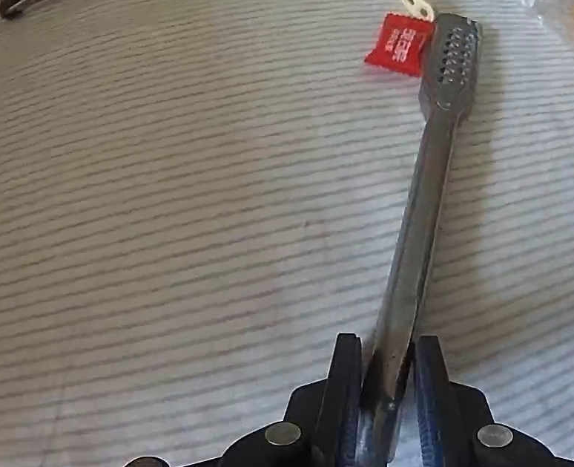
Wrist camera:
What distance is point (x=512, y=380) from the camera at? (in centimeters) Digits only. 12.8
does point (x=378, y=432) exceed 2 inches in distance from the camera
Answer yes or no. Yes.
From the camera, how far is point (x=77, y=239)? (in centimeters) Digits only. 15.5
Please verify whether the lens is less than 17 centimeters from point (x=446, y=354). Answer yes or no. Yes.
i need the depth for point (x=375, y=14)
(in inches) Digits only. 8.1
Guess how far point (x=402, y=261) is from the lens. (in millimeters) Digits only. 140
